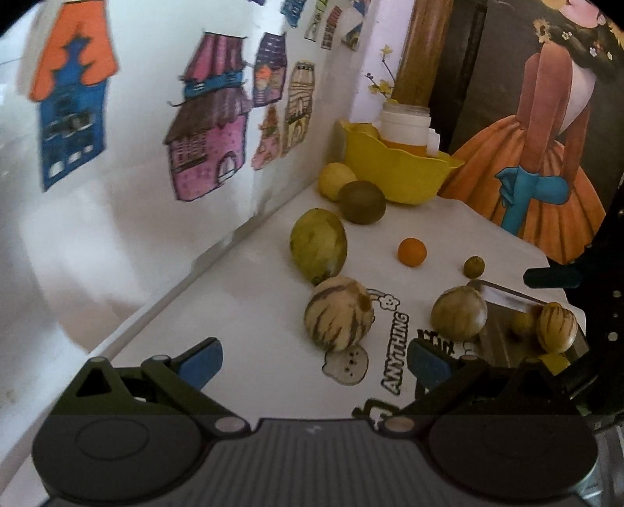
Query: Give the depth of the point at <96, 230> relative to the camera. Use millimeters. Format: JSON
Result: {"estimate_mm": 108}
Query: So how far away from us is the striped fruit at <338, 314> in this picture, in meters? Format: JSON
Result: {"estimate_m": 0.181}
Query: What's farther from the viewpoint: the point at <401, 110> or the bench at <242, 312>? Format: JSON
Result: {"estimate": "point at <401, 110>"}
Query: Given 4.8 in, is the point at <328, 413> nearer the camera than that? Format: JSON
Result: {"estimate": false}
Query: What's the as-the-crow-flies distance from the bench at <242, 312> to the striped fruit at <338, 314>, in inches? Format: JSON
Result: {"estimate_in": 2.9}
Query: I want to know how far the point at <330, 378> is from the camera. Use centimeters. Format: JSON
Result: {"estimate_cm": 18.0}
